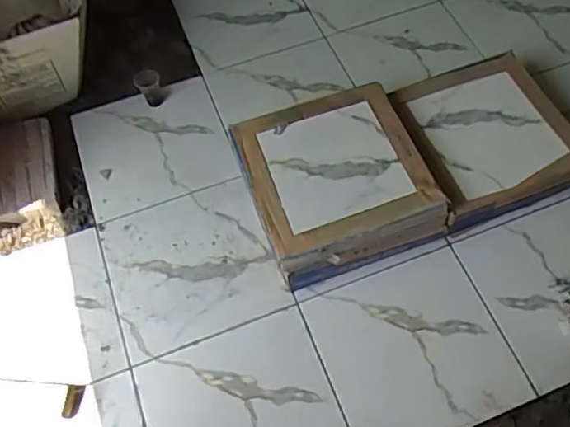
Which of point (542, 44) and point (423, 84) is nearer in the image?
point (423, 84)

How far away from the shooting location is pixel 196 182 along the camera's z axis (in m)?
1.673

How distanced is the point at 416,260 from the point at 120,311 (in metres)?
0.725

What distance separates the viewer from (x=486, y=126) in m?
1.570

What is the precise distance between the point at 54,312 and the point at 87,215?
28.6 cm

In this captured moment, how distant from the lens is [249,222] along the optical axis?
1.566 meters

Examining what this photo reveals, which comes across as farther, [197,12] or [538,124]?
[197,12]

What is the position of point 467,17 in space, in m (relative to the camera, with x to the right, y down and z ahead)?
(0.606, -0.651, 1.991)

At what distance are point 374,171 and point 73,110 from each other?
96.8 cm

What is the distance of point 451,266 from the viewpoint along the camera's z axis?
56.97 inches

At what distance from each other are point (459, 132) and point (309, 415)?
812 mm

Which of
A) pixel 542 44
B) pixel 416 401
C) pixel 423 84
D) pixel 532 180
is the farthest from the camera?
pixel 542 44

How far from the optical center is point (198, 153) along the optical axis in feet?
5.649

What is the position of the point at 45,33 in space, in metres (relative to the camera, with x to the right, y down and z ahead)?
(-0.619, -0.467, 1.604)

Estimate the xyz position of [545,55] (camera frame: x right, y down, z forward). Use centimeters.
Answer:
(80.3, -48.7, 183.6)

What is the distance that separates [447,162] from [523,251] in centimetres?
28.4

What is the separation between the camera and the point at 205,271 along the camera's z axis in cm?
151.1

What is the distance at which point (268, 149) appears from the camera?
4.910 feet

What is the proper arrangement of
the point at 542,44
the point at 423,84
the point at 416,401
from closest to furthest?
the point at 416,401 → the point at 423,84 → the point at 542,44

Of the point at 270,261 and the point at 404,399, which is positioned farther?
the point at 270,261

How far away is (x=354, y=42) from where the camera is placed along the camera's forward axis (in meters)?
1.926

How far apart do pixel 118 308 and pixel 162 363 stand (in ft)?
0.616

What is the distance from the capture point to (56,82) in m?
1.732
